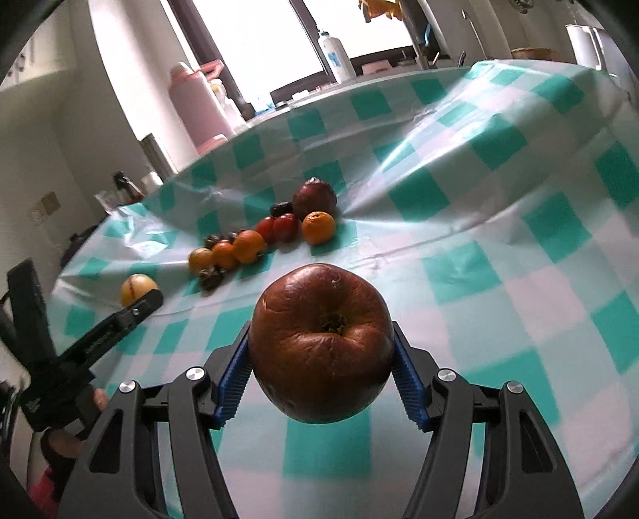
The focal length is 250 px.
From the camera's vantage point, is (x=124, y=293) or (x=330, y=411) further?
(x=124, y=293)

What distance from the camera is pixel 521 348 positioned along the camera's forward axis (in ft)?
0.359

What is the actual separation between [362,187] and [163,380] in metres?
0.356

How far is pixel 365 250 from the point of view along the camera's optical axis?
25.5 centimetres

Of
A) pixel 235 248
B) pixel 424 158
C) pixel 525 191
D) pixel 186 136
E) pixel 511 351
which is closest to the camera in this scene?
pixel 511 351

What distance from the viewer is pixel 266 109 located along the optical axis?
0.925 m

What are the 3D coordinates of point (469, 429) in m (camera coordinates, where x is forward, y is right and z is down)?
(0.046, 0.040, 0.045)

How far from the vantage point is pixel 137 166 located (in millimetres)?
632

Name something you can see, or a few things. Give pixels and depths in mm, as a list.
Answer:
- apple [322, 343]: 79 mm

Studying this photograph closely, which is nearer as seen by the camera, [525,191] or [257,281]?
[525,191]

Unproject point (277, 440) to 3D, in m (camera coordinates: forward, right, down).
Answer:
(0.132, -0.029, 0.118)

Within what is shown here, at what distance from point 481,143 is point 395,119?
0.177 meters

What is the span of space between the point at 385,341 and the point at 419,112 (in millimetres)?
379

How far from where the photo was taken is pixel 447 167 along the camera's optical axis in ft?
0.741

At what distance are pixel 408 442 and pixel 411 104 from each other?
43.4 cm

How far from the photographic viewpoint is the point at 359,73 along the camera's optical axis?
794 millimetres

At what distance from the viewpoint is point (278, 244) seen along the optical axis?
0.346 meters

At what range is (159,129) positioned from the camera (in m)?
0.703
